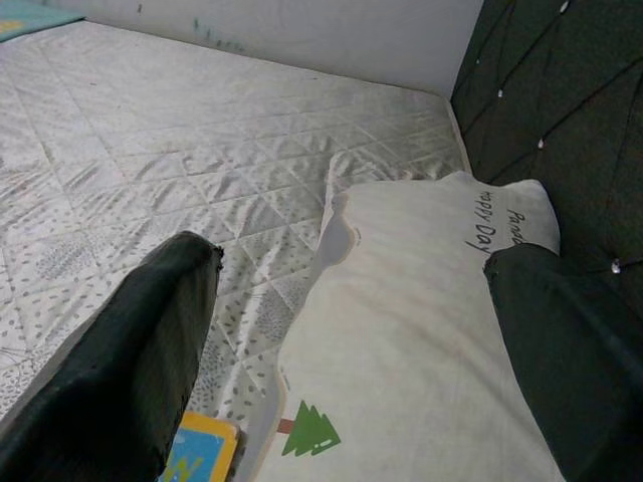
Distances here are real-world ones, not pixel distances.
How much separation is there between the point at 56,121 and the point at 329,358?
2.591 ft

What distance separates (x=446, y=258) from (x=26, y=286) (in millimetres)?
499

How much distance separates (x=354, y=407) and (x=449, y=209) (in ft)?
0.91

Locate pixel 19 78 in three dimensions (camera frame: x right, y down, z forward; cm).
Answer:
(-68.9, -36.5, 93.8)

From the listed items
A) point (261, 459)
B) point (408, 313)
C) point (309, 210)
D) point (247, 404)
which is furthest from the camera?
point (309, 210)

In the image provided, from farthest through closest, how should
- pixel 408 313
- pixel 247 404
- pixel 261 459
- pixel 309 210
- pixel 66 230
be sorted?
pixel 309 210 → pixel 66 230 → pixel 247 404 → pixel 408 313 → pixel 261 459

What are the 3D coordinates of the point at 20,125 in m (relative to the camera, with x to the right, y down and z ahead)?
(-0.577, -0.218, 0.786)

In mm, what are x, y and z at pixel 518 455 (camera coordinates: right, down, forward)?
(130, 143, 270)

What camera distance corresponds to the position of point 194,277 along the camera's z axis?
82mm

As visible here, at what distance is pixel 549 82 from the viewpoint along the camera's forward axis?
25.11 inches

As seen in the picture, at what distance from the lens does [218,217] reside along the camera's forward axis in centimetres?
66.3

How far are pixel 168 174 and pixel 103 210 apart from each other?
0.452 ft

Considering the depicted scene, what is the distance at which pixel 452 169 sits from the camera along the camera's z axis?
909mm

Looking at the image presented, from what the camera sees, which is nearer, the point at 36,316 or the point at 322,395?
the point at 322,395

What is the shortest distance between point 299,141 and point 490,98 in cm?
42.5

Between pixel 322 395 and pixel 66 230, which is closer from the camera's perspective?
pixel 322 395

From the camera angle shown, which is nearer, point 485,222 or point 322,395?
point 322,395

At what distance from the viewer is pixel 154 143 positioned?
80.8 cm

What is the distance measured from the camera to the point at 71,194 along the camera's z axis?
2.132 feet

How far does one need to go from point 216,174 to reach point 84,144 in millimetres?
257

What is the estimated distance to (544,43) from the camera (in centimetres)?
68.3

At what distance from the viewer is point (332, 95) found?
1131mm

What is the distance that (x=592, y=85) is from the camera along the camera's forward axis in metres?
0.53
